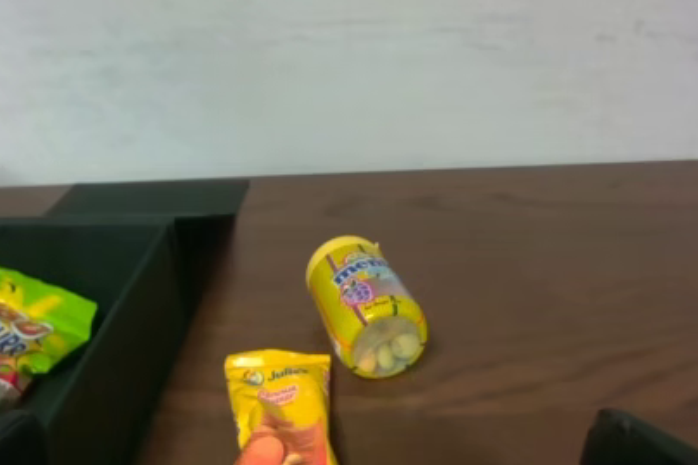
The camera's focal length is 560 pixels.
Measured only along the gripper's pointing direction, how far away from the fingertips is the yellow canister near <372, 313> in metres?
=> 0.197
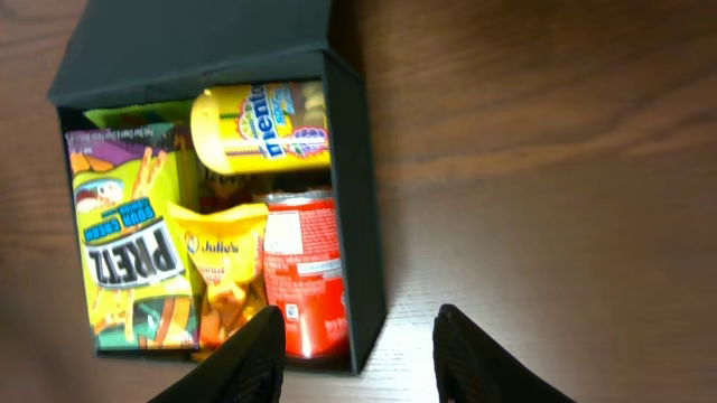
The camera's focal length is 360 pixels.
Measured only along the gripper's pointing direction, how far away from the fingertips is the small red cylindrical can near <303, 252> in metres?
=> 0.112
